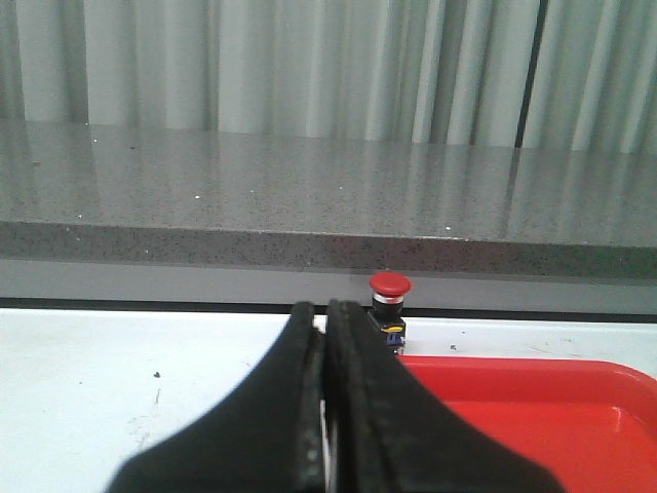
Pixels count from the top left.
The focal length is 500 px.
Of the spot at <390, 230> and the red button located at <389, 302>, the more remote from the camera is the spot at <390, 230>.
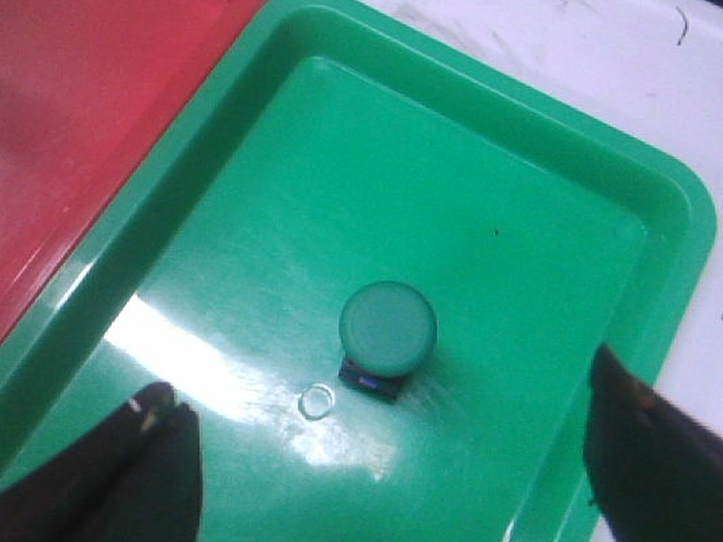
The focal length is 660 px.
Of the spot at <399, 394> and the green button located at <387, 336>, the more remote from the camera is the spot at <399, 394>.
